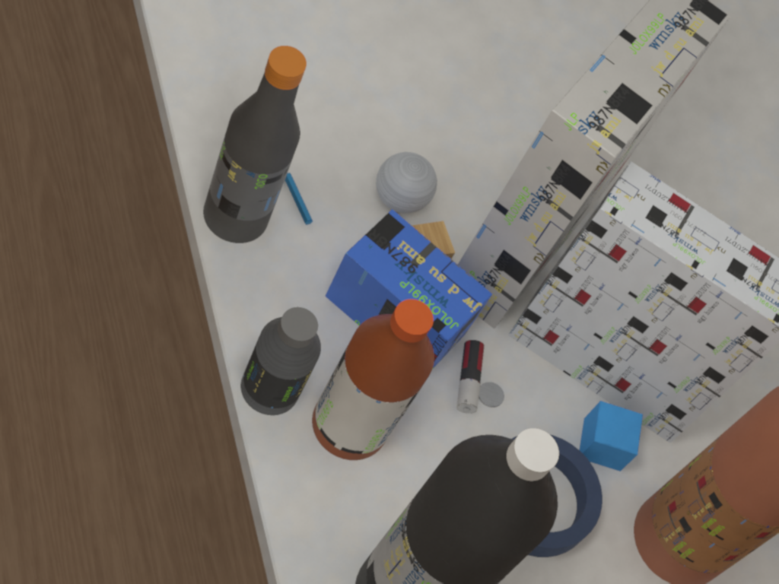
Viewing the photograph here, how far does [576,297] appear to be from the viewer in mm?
1279

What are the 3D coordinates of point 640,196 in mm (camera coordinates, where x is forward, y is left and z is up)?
(1198, -200, 76)

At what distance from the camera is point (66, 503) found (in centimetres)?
199.8

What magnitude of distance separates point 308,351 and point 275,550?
0.17 meters

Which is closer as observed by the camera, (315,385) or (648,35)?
(648,35)

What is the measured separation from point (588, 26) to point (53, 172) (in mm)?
970

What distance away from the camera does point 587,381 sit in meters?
1.36

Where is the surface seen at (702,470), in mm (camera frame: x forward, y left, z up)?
(1193, -249, -142)

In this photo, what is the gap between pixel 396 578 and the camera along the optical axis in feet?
3.66

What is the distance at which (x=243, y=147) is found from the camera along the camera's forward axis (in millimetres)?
1223

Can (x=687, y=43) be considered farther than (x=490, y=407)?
No

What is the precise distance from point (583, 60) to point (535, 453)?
69.6 cm

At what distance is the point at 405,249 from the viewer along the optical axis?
4.234 feet

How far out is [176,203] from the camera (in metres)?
2.26

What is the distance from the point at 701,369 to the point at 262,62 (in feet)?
1.68

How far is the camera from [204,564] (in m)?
2.01

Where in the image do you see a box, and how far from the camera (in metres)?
(406, 274), 1.279 metres
